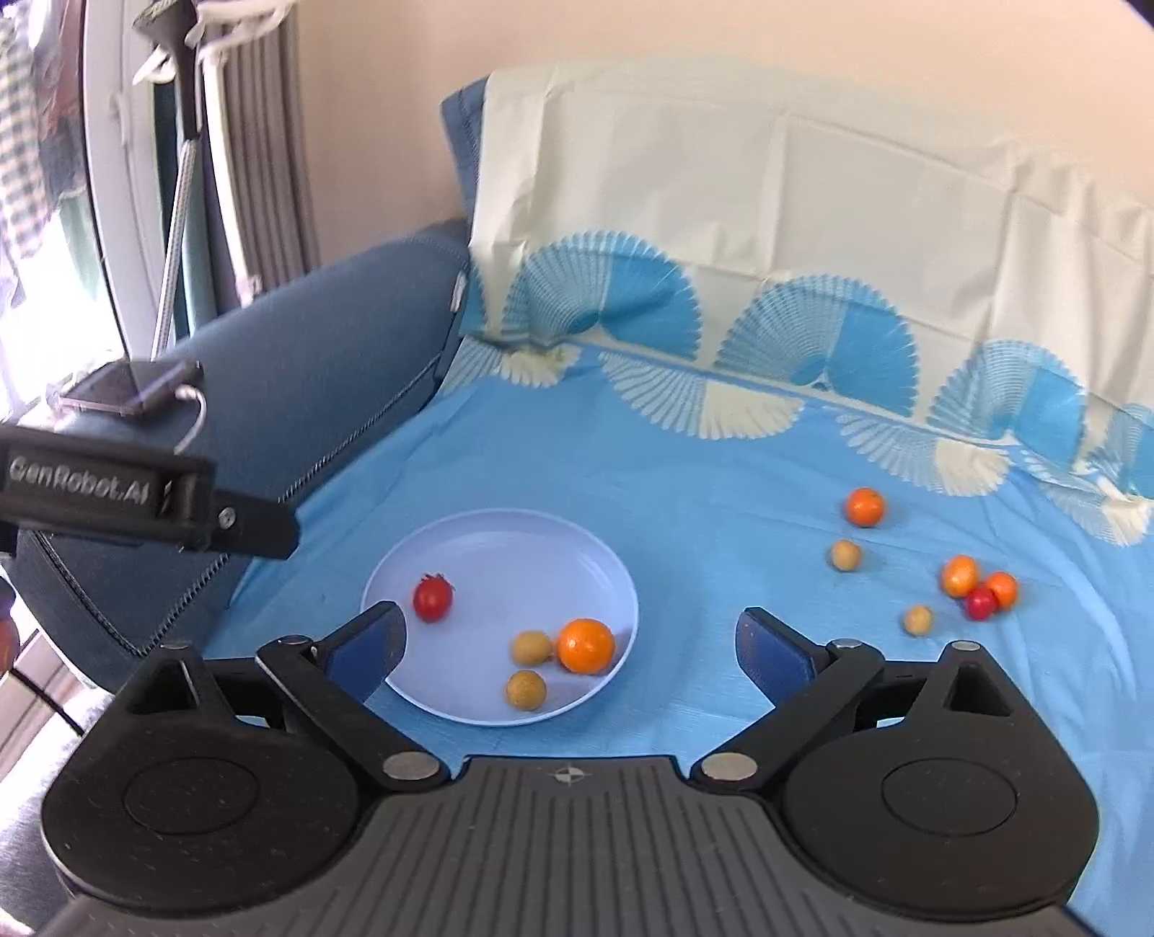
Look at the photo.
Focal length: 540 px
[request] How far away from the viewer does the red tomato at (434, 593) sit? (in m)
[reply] Roughly 0.363 metres.
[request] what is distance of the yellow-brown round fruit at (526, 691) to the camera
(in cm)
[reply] It's about 31.2 centimetres away.
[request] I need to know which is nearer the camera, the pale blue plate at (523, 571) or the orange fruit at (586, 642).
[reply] The orange fruit, I think.
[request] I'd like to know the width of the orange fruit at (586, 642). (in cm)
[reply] It measures about 3.8 centimetres.
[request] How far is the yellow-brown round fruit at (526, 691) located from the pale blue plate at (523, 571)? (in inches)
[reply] 4.6 inches
